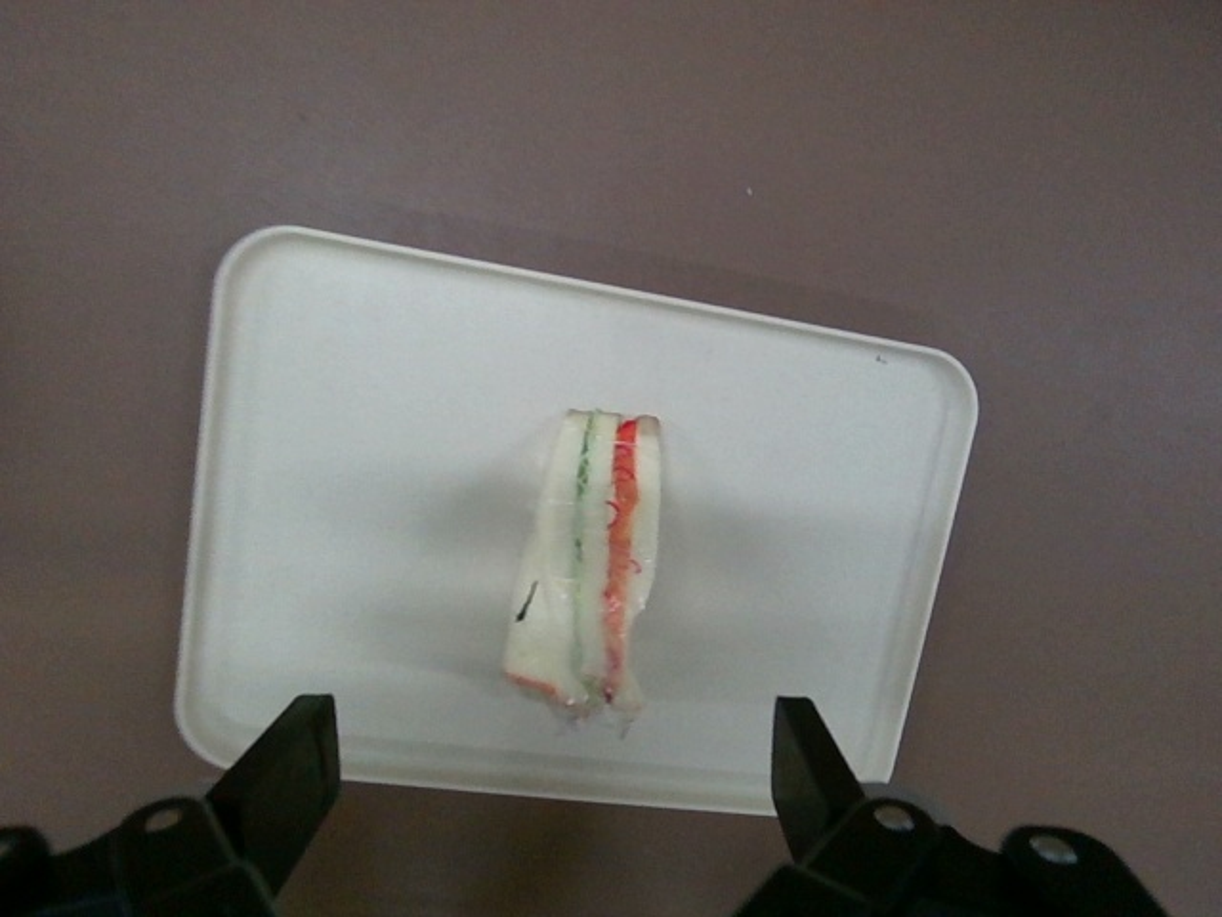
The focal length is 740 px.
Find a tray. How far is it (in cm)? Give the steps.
Position in the image: (388, 390)
Edges: (195, 489), (938, 568)
Size in the image = √((938 - 195)² + (568 - 489)²) = 747 px
Real size ≈ 38.0 cm
Depth = focal length × real size / size in the image = 740 × 38.0 / 747 = 37.6 cm
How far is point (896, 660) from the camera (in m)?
0.408
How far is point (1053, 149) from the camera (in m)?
0.376
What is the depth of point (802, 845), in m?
0.126
